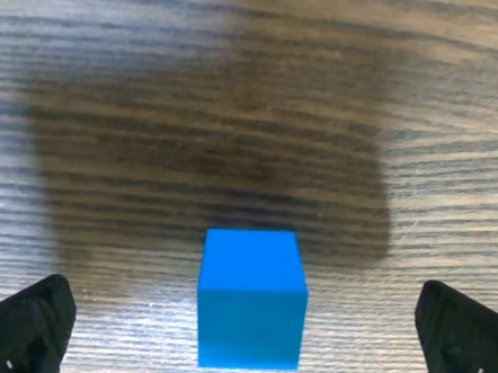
- the blue cube distance (gripper tips): 1.6cm.
